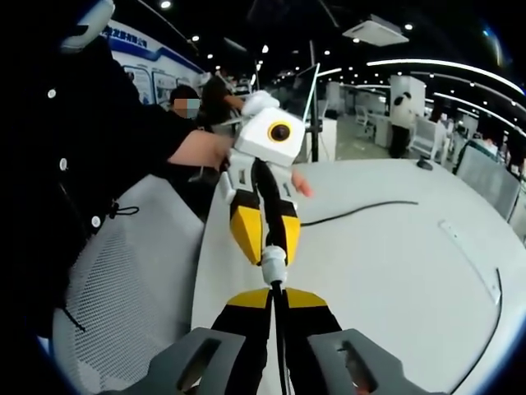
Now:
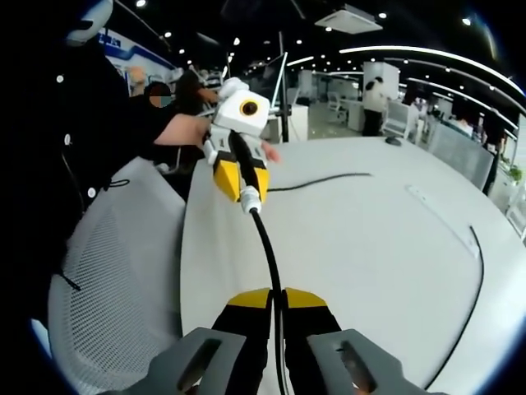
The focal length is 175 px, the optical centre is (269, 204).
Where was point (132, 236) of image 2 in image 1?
[141, 263]
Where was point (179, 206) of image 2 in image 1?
[197, 228]
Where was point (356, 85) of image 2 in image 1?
[383, 99]
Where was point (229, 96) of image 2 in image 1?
[255, 114]
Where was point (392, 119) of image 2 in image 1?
[419, 137]
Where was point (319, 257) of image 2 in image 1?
[343, 306]
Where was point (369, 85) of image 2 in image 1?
[397, 100]
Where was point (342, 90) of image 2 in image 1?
[369, 104]
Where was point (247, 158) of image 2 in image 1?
[274, 199]
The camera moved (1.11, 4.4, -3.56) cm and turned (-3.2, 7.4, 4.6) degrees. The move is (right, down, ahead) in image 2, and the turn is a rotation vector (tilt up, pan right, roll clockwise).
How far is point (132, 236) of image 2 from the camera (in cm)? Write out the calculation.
Match in image 1: (141, 263)
Lens distortion: too large to triangulate
Depth by eye ~ 22.4 cm
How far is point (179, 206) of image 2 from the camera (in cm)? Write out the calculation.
Match in image 1: (197, 228)
Lens distortion: too large to triangulate
Depth by eye ~ 38.5 cm
